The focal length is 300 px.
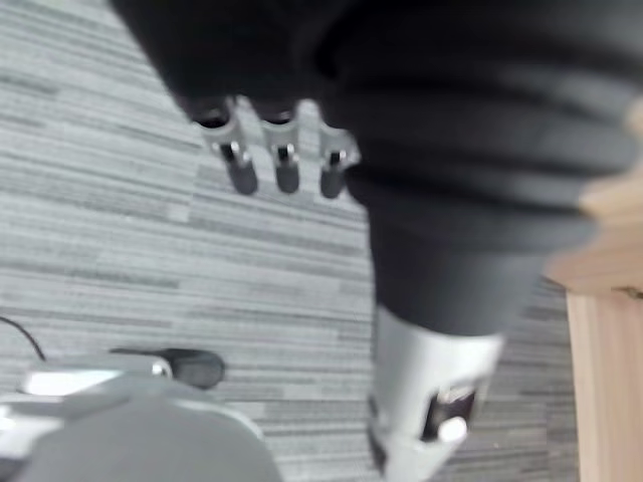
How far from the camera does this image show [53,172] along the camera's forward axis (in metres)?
0.505

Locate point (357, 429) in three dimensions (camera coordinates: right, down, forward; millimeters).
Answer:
(54, 363, 604)

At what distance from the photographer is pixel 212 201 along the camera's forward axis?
0.585 metres

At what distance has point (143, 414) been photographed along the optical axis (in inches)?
5.58

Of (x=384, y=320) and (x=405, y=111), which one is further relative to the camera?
(x=384, y=320)

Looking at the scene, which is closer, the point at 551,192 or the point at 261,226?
the point at 551,192

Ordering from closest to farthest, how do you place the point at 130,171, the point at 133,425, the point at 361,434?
the point at 133,425
the point at 130,171
the point at 361,434

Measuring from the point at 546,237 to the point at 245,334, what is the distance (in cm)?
56.5

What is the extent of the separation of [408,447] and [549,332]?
38.96 inches

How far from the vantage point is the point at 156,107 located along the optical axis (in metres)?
0.583

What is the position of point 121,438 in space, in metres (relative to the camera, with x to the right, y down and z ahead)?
(-0.087, 0.080, 0.126)

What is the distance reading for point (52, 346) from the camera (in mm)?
460

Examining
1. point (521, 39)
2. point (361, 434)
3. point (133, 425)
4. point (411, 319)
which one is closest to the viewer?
point (521, 39)

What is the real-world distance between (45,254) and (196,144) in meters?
0.308

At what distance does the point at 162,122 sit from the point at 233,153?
0.556 m

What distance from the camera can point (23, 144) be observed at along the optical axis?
497 mm

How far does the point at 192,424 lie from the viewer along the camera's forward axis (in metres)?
0.146

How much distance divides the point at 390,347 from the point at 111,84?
2.354ft

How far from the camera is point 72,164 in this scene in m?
0.517

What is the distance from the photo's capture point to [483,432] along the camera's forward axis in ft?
2.363

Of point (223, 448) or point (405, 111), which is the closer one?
point (405, 111)

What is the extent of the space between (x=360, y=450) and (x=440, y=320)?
2.143ft

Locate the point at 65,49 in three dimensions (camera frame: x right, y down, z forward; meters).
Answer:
(-0.481, -0.359, 0.549)
